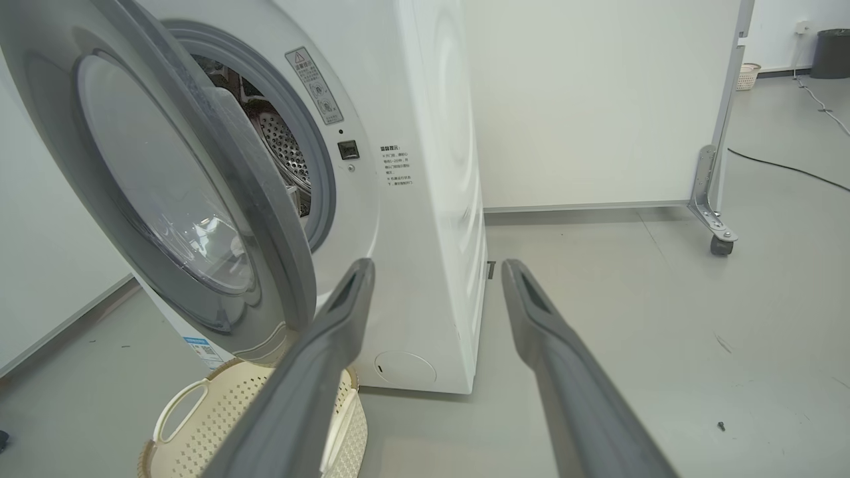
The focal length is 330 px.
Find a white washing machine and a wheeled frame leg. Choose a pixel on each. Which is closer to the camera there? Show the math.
White washing machine: pixel (340, 74), depth ≈ 31.8 cm
Wheeled frame leg: pixel (724, 238), depth ≈ 75.9 cm
Comparison: 31.8 < 75.9
Closer to the camera: white washing machine
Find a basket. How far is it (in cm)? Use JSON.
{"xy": [175, 455], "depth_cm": 46.5}
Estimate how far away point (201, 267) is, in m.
0.502
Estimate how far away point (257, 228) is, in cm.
24.5
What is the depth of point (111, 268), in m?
1.072
